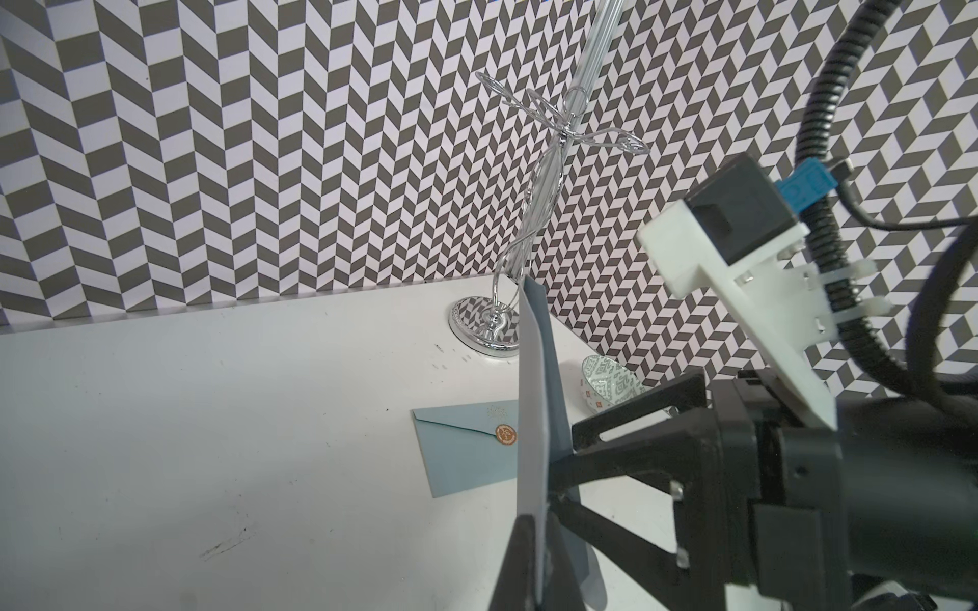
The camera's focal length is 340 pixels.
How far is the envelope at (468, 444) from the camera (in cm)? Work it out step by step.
Real size ≈ 10.4 cm
Edge pixels: (464, 405), (473, 488)
Apparent size = sqrt((473 - 464)^2 + (488 - 405)^2) = 83 px
Depth = focal length * real size / apparent size = 340 * 10.4 / 83 = 42.6 cm
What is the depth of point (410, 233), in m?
0.601
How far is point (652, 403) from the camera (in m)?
0.185
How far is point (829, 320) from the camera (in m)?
0.126
